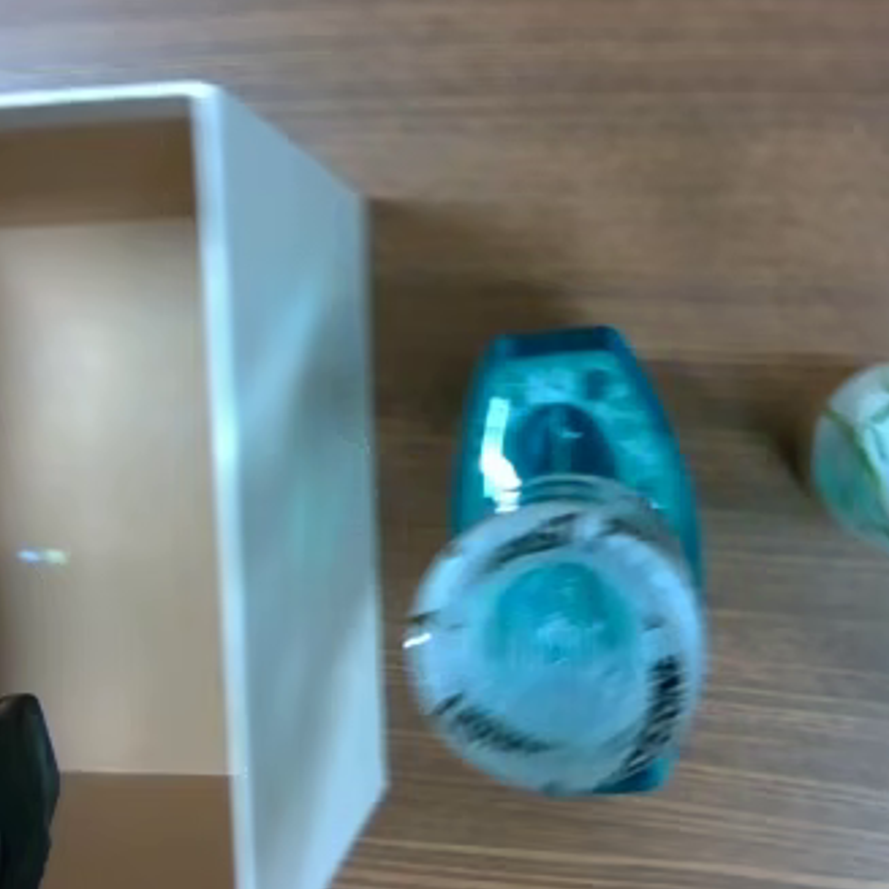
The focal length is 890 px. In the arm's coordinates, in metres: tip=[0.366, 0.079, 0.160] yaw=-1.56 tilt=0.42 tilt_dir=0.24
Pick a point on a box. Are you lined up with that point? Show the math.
Box: pixel (6, 409)
Where the gripper would land: (558, 524)
Error right in the picture: about -0.181 m
Error up in the picture: about 0.035 m
Picture right, in the arm's axes = (cos(yaw), sin(yaw)) = (cos(-1.56), sin(-1.56)) = (0.011, -1.000)
Picture up, in the arm's axes = (-sin(yaw), cos(yaw)) = (1.000, 0.011)
Move = error right * picture right + error up * picture up = -0.181 * (0.011, -1.000) + 0.035 * (1.000, 0.011) = (0.033, 0.181) m
Goal = tip + move = (0.366, 0.079) + (0.033, 0.181) = (0.399, 0.260) m
Distance to move = sqrt(0.033^2 + 0.181^2) = 0.184 m
Lined up (within 0.02 m)? 0.184 >= 0.02, so no
